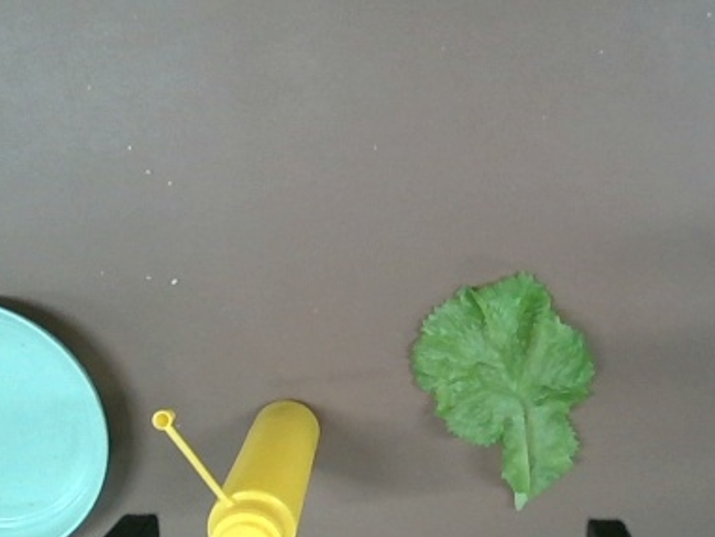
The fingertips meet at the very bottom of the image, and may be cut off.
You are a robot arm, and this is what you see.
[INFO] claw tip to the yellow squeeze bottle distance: 23.8 cm
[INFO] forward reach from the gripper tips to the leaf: 33.6 cm
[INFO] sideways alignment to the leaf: Right 6.7 cm
